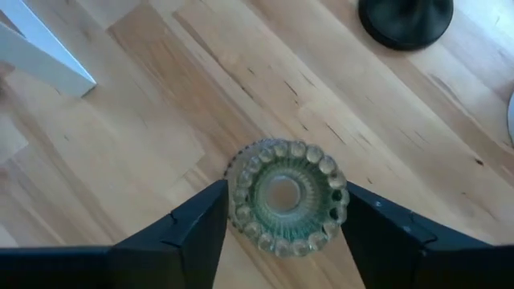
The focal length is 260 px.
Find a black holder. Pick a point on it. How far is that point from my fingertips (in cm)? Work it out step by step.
Where the fingertips would meet: pixel (287, 189), depth: about 10.9 cm
Black holder: pixel (405, 23), depth: about 18.3 cm
Ahead = object depth - fingertip depth = 18.3 - 10.9 = 7.4 cm
Right of the fingertips: about 9.1 cm
Down from the fingertips: about -10.4 cm
Distance = sqrt(ahead^2 + right^2 + down^2) = sqrt(7.4^2 + 9.1^2 + (-10.4)^2) = 15.7 cm
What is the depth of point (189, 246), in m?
0.063
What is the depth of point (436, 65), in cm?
19.1
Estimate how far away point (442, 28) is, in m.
0.187
